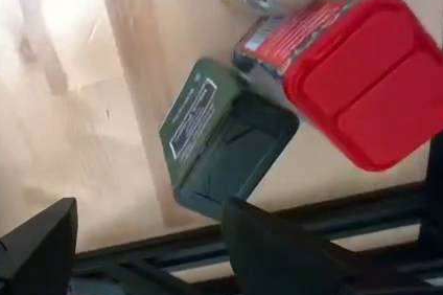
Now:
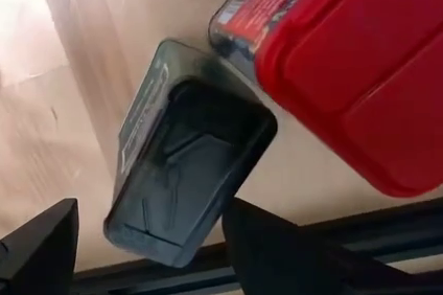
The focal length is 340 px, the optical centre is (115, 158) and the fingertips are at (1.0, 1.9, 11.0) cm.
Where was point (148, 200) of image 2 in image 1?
[211, 174]
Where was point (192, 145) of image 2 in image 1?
[245, 136]
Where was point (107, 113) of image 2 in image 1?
[149, 114]
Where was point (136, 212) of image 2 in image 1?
[201, 183]
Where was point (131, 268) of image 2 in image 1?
[172, 239]
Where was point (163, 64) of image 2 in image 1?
[205, 78]
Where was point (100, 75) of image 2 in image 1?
[147, 84]
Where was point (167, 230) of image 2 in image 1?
[222, 196]
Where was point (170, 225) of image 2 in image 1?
[224, 192]
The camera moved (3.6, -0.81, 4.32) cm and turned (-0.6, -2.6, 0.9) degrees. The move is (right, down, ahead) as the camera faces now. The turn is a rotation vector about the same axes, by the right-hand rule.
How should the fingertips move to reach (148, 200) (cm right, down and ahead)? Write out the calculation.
Same point in image 1: (211, 174)
Lens distortion: small
Without the rotation = (211, 174) rotated by (0.6, 2.6, -0.9) degrees = (228, 169)
Disparity in x = 228 - 148 = 80 px
Pixels from centre = 228 - 115 = 113 px
Depth = (focal length * move right - pixels from centre * move ahead) / disparity = (340 * 3.6 - 113 * 4.32) / 80 = (1224 - 488.16) / 80 = 735.84 / 80 = 9.2 cm
Right of the camera = (x - centre x) * depth / focal length = (148 - 115) * 9.2 / 340 = 0.9 cm
Down from the camera = (y - centre y) * depth / focal length = (200 - 158) * 9.2 / 340 = 1.1 cm
Offset = (right, down, depth) - fingertips = (0.9, 1.1, 9.2) - (1.0, 1.9, 11.0) = (-0.1, -0.8, -1.8) cm
Between the fingers? maybe
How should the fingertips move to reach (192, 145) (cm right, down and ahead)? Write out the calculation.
Same point in image 1: (245, 136)
Lens distortion: small
Without the rotation = (245, 136) rotated by (0.6, 2.6, -0.9) degrees = (263, 130)
Disparity in x = 263 - 192 = 71 px
Pixels from centre = 263 - 115 = 148 px
Depth = (focal length * move right - pixels from centre * move ahead) / disparity = (340 * 3.6 - 148 * 4.32) / 71 = (1224 - 639.36) / 71 = 584.64 / 71 = 8.2 cm
Right of the camera = (x - centre x) * depth / focal length = (192 - 115) * 8.2 / 340 = 1.9 cm
Down from the camera = (y - centre y) * depth / focal length = (145 - 158) * 8.2 / 340 = -0.3 cm
Offset = (right, down, depth) - fingertips = (1.9, -0.3, 8.2) - (1.0, 1.9, 11.0) = (0.9, -2.2, -2.8) cm
Between the fingers? no
